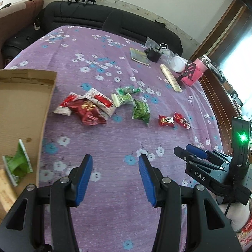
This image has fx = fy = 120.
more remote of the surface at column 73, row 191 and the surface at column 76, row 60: the surface at column 76, row 60
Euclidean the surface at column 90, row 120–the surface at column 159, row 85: 28.3cm
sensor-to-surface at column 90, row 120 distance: 19.7cm
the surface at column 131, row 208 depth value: 17.3cm
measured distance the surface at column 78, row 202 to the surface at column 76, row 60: 34.4cm
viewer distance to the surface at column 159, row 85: 38.0cm
